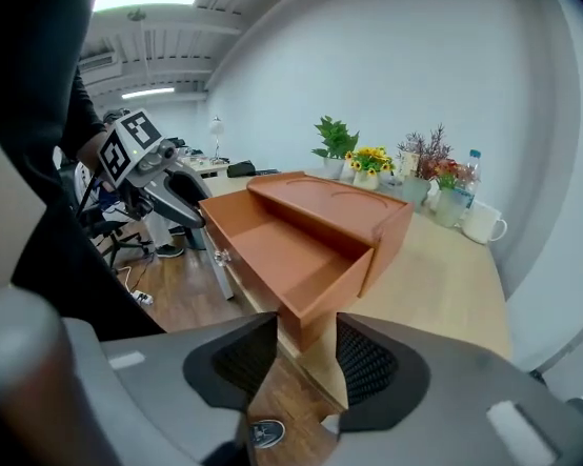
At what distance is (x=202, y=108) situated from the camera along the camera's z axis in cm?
355.9

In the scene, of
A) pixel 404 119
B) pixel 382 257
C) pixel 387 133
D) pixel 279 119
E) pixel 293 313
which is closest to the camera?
pixel 293 313

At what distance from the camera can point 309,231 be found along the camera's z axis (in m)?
0.242

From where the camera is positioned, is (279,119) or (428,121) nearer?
(428,121)

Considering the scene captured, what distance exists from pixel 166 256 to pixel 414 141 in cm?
186.2

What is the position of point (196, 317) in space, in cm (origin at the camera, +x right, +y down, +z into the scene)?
(-59.5, 50.7, 84.2)

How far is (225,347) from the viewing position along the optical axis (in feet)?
0.202

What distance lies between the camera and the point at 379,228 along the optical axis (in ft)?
0.461

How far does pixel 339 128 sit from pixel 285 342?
2.514 feet

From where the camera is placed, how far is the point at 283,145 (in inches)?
61.34

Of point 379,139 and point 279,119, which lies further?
point 279,119

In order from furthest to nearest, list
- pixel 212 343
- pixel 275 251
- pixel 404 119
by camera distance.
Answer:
pixel 404 119, pixel 275 251, pixel 212 343

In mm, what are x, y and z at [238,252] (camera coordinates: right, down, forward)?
(-47, 17, 136)

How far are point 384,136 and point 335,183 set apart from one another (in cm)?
83.7

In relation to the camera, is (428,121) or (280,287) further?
(428,121)

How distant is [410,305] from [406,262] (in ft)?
0.276

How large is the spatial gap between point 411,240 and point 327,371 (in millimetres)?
278

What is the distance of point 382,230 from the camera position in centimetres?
13.4

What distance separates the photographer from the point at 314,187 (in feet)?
0.894

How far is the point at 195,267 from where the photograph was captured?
4.006ft

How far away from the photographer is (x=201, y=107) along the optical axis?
140.15 inches

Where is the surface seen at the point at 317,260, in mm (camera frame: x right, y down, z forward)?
(33, 36, 201)

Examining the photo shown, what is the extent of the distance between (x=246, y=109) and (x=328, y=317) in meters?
2.682
